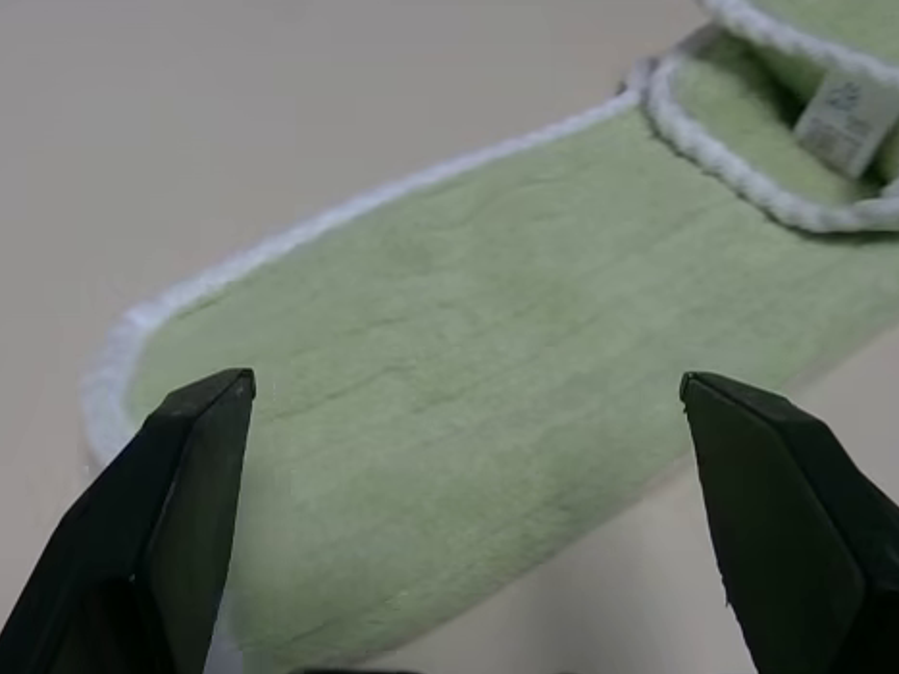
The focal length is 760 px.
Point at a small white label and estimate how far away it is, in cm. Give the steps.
Location: (851, 110)
Endpoints: (823, 160), (872, 82)
Size in the image = sqrt((872 - 823)^2 + (160 - 82)^2) = 92 px
Actual size: about 2.9 cm
Distance = focal length * actual size / size in the image = 760 * 2.9 / 92 = 24.0 cm
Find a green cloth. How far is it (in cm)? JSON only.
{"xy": [470, 355], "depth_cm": 20.3}
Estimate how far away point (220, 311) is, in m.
0.209
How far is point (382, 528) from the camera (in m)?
0.169
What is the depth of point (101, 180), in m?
0.244
